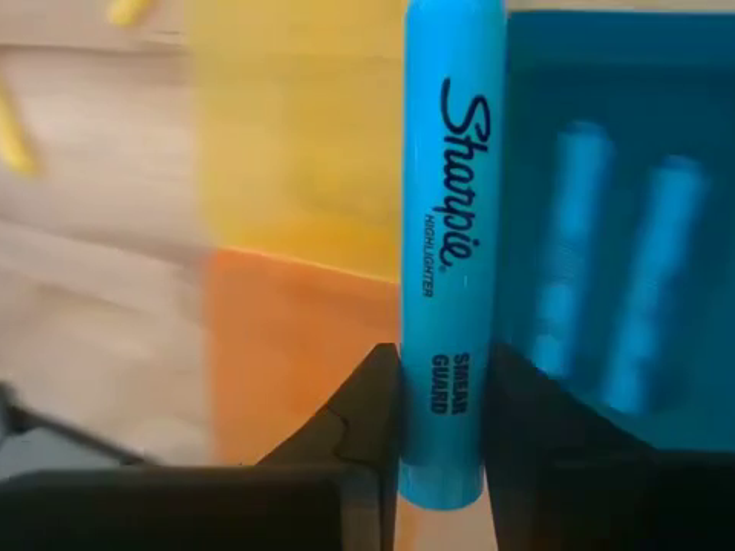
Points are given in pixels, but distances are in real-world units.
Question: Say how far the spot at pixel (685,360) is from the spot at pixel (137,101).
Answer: Around 0.354 m, point to point.

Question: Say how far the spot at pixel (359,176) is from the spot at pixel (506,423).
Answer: Around 0.219 m, point to point.

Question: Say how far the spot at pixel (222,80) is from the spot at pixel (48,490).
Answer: Around 0.300 m, point to point.

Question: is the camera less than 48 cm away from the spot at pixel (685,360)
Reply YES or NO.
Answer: YES.

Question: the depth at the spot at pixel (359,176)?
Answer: I'd estimate 0.278 m.

